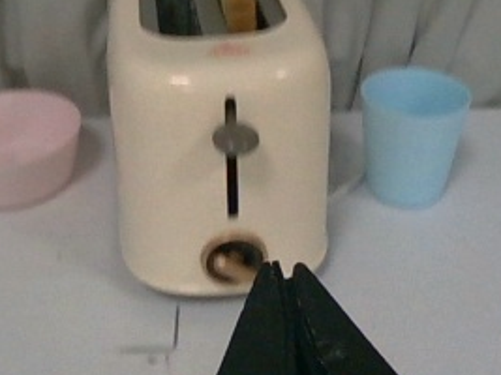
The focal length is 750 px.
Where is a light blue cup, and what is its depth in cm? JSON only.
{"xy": [419, 167], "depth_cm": 52.7}
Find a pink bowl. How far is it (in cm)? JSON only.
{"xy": [6, 147], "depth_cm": 62.4}
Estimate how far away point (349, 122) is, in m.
0.66
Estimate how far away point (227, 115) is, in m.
0.40
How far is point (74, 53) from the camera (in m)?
0.62
